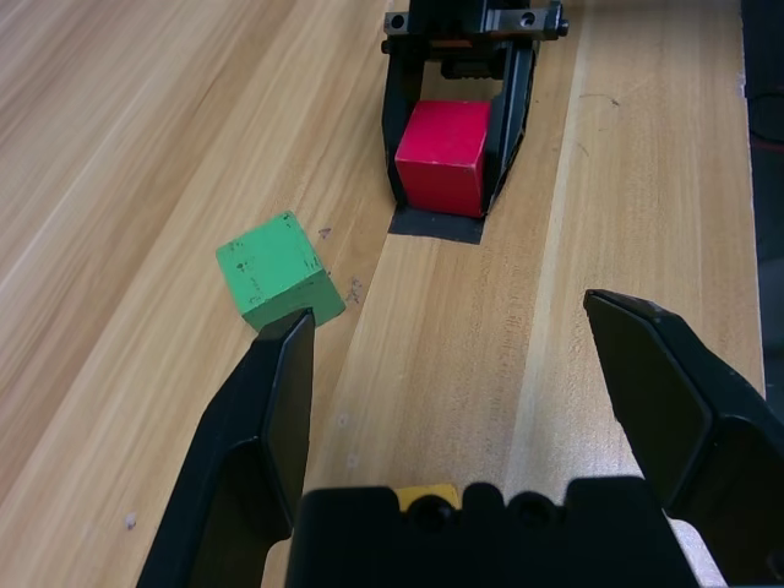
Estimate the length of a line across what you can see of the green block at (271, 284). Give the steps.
Physical size ≈ 4.2 cm
Opposite edges: (236, 304), (319, 259)
Size in pixels = √((319 - 236)² + (304 - 259)²) = 94 px
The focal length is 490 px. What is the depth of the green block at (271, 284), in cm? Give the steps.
Depth = focal length × physical size / size in pixels = 490 × 4.2 / 94 = 21.9 cm
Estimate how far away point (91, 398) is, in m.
0.250
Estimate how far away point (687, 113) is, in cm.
27.2
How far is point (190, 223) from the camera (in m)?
0.296
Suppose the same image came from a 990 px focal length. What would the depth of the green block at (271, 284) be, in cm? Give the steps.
Depth = focal length × physical size / size in pixels = 990 × 4.2 / 94 = 44.2 cm
